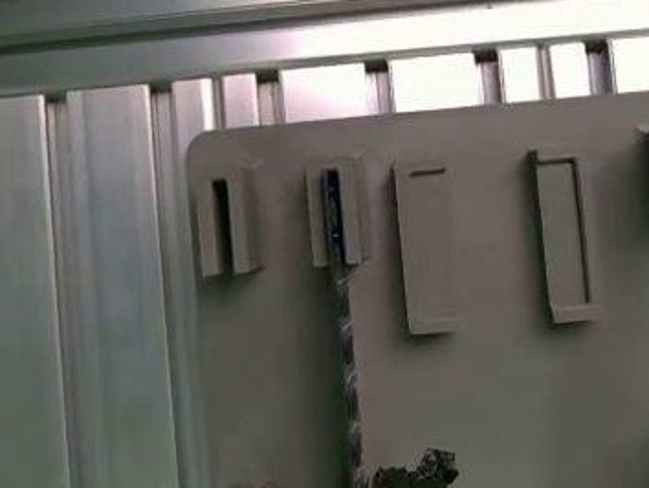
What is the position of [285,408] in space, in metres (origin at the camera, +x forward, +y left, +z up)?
(0.259, 0.013, -0.057)

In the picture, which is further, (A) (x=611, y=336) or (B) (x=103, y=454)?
(B) (x=103, y=454)

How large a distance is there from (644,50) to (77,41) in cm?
20.5

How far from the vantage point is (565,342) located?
25.0 cm

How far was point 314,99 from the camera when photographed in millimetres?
257

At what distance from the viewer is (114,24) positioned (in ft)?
0.85

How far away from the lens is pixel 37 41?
0.872ft

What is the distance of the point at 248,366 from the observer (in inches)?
10.21

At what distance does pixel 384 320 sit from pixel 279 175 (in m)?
0.06

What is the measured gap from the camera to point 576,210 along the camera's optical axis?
0.781 feet

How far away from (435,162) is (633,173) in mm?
70

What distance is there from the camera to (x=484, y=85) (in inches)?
10.01

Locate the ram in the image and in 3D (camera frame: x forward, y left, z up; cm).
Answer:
(347, 336), at (25.0, -0.8, -3.1)

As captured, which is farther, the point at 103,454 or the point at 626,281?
the point at 103,454

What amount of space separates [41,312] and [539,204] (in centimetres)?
18.0

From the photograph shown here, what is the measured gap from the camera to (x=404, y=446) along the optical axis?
0.842ft

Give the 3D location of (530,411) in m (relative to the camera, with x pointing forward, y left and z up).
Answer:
(0.253, -0.071, -0.057)
